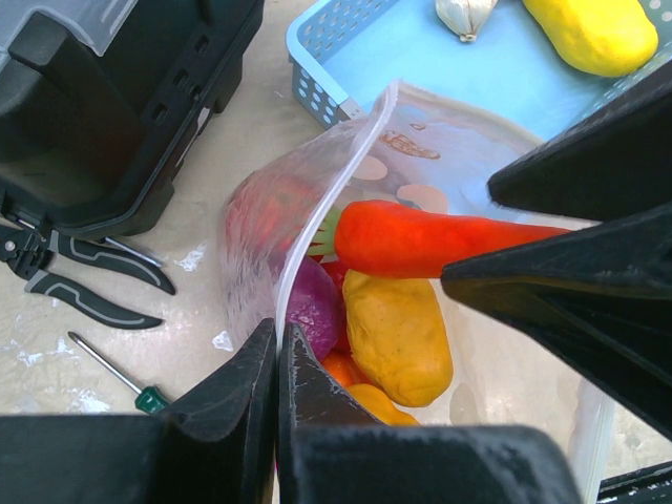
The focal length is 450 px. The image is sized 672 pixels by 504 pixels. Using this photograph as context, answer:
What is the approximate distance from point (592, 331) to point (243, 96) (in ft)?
1.137

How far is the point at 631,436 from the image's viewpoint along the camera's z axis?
0.400m

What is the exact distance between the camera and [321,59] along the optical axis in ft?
1.268

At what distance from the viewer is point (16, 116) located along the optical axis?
0.160m

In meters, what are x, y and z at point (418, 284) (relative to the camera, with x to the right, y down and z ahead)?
(0.045, 0.018, 0.256)

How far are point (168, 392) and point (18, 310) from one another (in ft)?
0.431

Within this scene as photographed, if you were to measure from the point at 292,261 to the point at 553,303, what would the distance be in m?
0.065

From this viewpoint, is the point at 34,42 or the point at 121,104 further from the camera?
the point at 121,104

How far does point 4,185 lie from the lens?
8.75 inches

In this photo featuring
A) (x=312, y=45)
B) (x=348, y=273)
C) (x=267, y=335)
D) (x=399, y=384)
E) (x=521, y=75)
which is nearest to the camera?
(x=267, y=335)

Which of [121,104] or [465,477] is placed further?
[121,104]

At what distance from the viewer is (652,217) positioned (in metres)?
0.086

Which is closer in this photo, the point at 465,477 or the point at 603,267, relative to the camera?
the point at 465,477

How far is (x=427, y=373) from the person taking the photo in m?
0.243

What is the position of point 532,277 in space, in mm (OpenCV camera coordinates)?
(46, 6, 109)

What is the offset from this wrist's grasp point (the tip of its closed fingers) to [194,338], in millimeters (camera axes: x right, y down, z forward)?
(-94, 43, 202)

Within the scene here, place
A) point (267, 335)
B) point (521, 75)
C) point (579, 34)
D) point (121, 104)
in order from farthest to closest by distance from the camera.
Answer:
point (521, 75)
point (579, 34)
point (121, 104)
point (267, 335)

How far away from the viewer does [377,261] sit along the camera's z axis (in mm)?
222

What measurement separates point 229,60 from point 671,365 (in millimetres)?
265

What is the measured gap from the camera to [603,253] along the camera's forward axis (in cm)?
9.2

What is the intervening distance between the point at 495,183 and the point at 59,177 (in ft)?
0.608

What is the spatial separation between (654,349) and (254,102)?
0.352 metres

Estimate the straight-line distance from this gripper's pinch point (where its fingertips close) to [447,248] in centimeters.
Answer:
7.8

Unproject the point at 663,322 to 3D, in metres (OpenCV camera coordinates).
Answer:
(0.064, 0.014, 0.093)

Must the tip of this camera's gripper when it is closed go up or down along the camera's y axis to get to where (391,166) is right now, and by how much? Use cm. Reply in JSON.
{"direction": "up", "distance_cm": 6.1}

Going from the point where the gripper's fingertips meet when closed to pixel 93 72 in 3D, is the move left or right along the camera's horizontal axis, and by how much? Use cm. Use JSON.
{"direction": "left", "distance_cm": 8.1}

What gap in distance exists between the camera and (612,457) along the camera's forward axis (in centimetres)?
39.4
